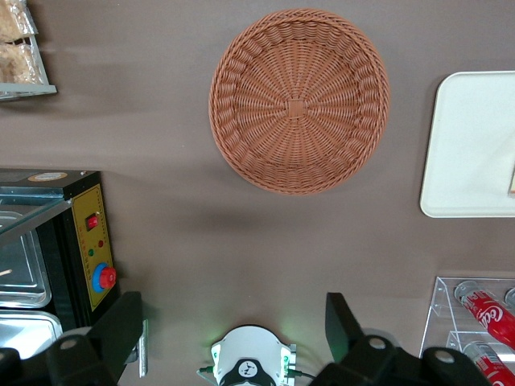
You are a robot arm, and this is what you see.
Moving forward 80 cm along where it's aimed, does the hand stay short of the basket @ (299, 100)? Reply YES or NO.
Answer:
NO
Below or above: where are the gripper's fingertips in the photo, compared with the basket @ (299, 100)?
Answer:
below
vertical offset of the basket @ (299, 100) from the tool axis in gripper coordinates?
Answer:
15.6 cm up
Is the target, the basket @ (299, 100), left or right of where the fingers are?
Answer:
right
